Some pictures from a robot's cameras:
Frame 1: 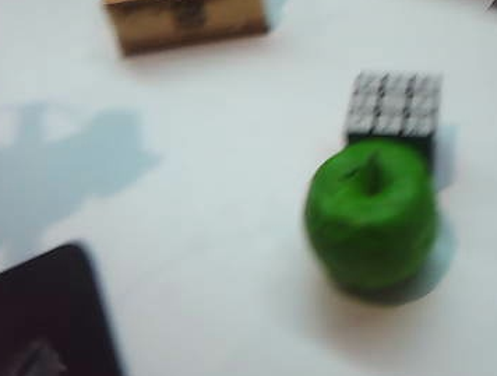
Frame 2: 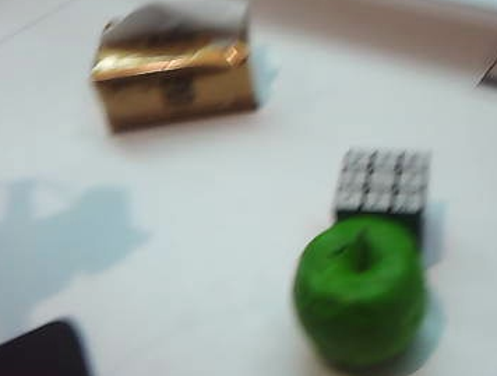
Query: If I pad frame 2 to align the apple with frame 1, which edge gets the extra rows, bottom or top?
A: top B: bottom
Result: B
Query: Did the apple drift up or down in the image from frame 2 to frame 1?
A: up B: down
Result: A
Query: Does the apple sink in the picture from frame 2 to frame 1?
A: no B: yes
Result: A
